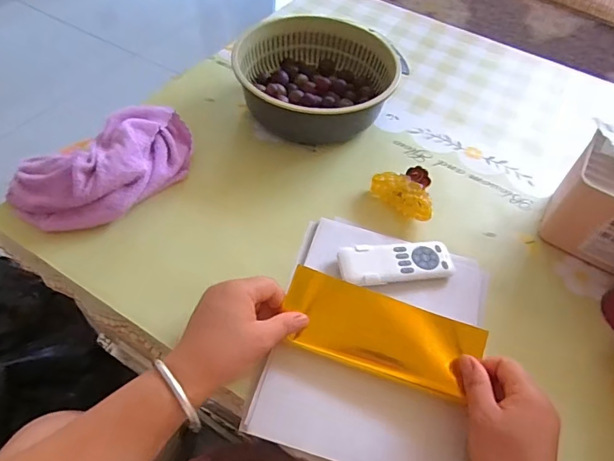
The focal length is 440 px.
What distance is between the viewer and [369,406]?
1.345ft

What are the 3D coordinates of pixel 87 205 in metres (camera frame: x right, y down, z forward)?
(-0.237, -0.027, 0.480)

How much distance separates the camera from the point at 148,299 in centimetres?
46.3

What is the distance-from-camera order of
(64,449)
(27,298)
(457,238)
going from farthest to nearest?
(27,298) > (457,238) > (64,449)

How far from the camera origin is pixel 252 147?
609mm

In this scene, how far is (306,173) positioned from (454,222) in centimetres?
19.8

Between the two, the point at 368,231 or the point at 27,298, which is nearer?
the point at 368,231

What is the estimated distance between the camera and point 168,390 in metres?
0.339

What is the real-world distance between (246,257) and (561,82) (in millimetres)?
649

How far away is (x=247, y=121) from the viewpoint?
25.04 inches

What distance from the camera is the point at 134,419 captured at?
33.1 centimetres

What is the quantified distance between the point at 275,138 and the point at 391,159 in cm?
16.3

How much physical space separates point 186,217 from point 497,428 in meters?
0.377

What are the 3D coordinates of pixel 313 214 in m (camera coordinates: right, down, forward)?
(0.008, -0.020, 0.556)

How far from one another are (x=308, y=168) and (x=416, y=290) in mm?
224

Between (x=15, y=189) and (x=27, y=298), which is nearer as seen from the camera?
(x=15, y=189)

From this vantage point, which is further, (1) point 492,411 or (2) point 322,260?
(2) point 322,260

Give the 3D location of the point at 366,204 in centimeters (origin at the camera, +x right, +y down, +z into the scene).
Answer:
(7.4, -3.2, 55.6)

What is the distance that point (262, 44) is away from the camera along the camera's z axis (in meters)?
0.661

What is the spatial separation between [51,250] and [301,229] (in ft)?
0.901

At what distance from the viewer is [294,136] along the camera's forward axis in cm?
61.7

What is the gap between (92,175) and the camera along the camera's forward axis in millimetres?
480

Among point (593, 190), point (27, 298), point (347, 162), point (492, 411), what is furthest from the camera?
point (27, 298)
